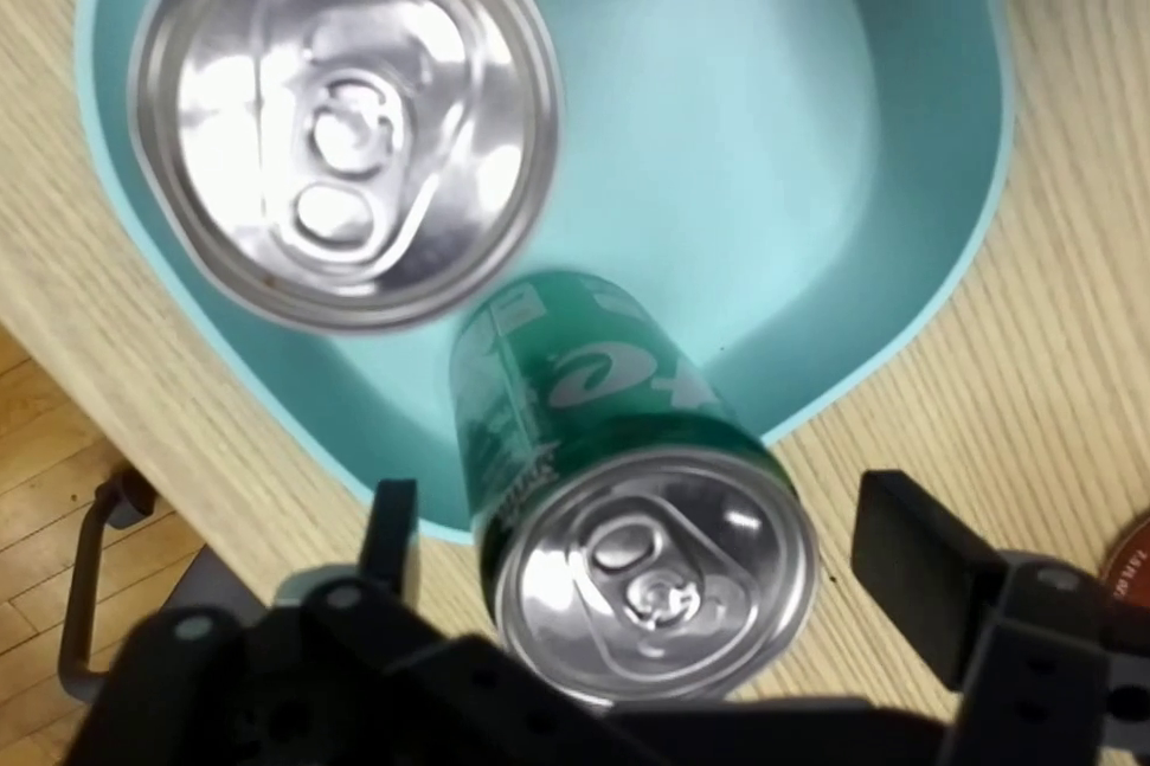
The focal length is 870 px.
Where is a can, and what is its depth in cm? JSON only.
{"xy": [345, 120], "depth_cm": 11.0}
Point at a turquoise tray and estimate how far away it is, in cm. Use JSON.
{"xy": [782, 161], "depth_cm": 22.6}
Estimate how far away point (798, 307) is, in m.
0.242
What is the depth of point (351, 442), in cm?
22.4
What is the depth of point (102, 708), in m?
0.096
